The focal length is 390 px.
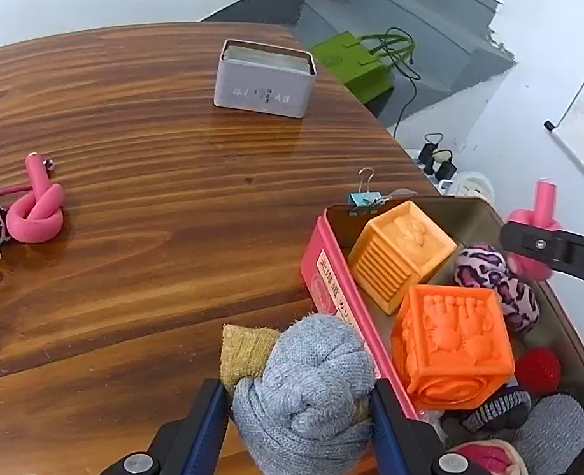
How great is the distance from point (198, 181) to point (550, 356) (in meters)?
0.33

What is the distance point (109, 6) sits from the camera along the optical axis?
4.646 feet

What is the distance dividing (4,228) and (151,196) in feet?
0.42

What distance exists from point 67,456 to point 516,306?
323 millimetres

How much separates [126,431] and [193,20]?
6.155 ft

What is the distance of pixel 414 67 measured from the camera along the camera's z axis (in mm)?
1253

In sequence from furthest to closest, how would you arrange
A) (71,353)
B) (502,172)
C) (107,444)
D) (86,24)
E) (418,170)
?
(86,24), (502,172), (418,170), (71,353), (107,444)

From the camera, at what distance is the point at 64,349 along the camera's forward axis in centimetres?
21.2

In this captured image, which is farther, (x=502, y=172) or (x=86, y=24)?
(x=86, y=24)

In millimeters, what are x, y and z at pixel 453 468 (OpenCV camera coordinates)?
(34, 47, 66)

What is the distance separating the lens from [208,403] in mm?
95

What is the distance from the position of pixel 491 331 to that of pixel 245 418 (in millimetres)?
145

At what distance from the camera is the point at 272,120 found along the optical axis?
1.428 ft

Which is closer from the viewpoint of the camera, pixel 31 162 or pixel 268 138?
pixel 31 162

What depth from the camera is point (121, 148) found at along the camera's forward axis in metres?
0.35

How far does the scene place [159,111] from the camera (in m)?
0.40

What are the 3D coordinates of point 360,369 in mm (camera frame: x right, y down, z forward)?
(19, 36, 103)

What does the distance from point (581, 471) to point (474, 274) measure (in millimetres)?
174

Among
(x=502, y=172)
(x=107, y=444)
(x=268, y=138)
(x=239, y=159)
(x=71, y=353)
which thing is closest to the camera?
(x=107, y=444)

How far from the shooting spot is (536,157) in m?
1.10

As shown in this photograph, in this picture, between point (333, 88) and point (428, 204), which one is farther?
point (333, 88)

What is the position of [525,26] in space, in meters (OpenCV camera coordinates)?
(0.803, -0.774, 1.059)

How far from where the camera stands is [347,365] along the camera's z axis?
0.10 meters
